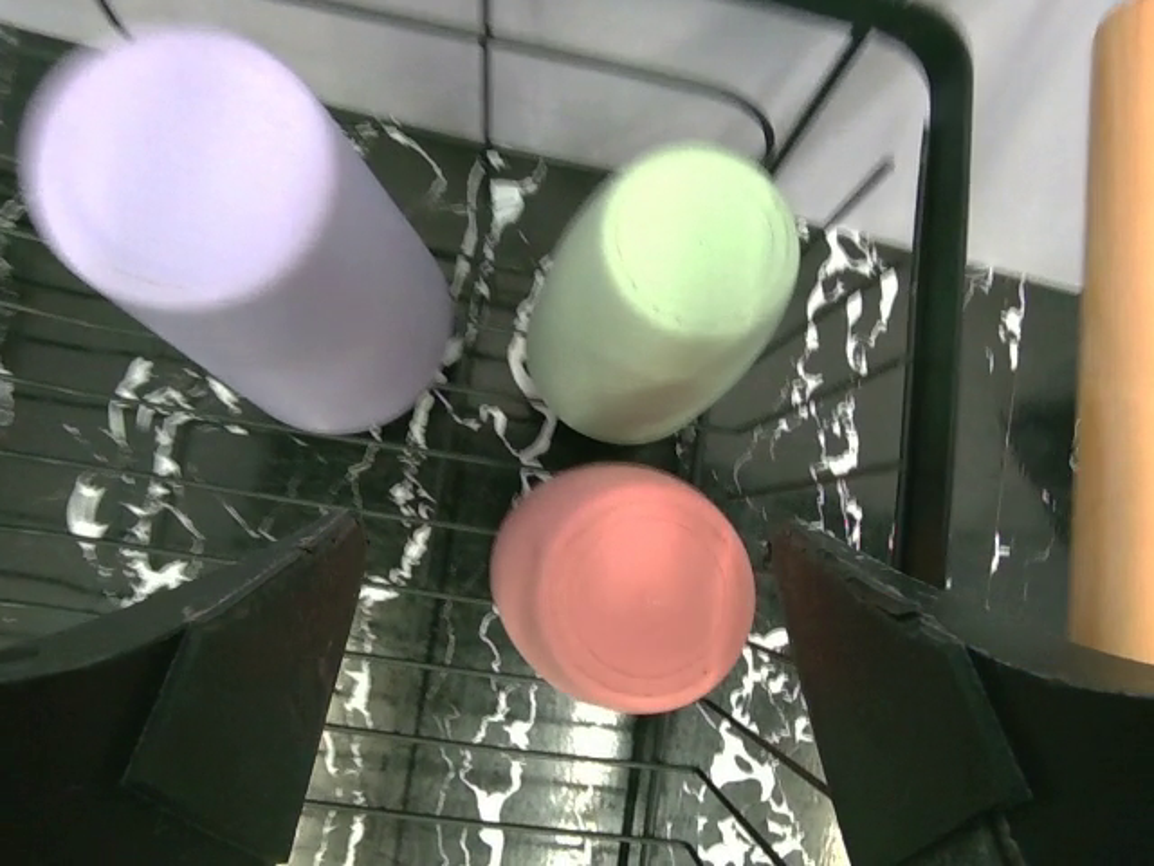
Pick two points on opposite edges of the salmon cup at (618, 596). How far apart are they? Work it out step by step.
Actual size ≈ 5.8 cm
Edges: (583, 701), (660, 472)
Size in pixels = √((660 − 583)² + (701 − 472)²) = 242 px
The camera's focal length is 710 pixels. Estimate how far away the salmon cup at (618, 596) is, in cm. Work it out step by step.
Depth = focal length × actual size / size in pixels = 710 × 5.8 / 242 = 17.0 cm
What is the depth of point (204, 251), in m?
0.140
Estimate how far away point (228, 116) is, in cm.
14.2
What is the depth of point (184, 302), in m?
0.141
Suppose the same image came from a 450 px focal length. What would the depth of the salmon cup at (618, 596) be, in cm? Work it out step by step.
Depth = focal length × actual size / size in pixels = 450 × 5.8 / 242 = 10.8 cm
